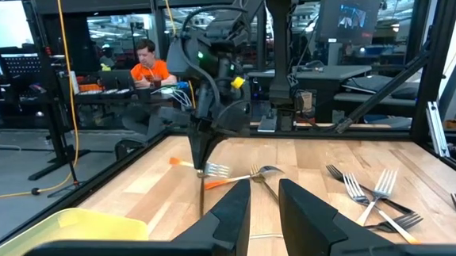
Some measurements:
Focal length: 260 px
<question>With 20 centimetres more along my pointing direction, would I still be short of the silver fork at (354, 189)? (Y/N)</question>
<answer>Y</answer>
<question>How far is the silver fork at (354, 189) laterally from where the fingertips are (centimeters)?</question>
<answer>right: 19.5 centimetres</answer>
